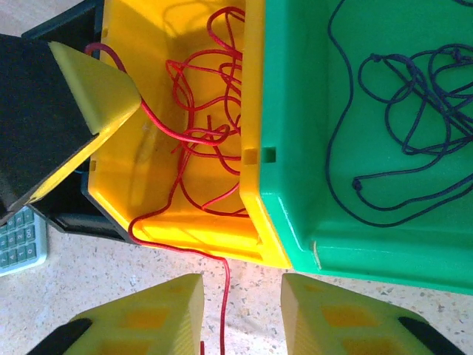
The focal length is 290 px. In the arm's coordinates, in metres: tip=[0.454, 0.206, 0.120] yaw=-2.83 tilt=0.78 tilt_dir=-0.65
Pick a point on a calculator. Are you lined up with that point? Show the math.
Calculator: at (18, 240)
Spot straight below the gripper: (301, 265)
Gap right in the image ≈ -0.363 m
Gap up in the image ≈ 0.004 m
Image right, in the arm's axes = (cos(yaw), sin(yaw)) = (cos(-2.83), sin(-2.83)) = (-0.952, -0.307)
Image up, in the arm's axes = (-sin(yaw), cos(yaw)) = (0.307, -0.952)
Move = gap right * image right + gap up * image up = -0.363 * (-0.952, -0.307) + 0.004 * (0.307, -0.952) = (0.347, 0.108) m
New position = tip + move = (0.454, 0.206) + (0.347, 0.108) = (0.801, 0.314) m
Length of the move = sqrt(0.347^2 + 0.108^2) = 0.363 m
Lined up (within 0.02 m)? 0.363 >= 0.02, so no
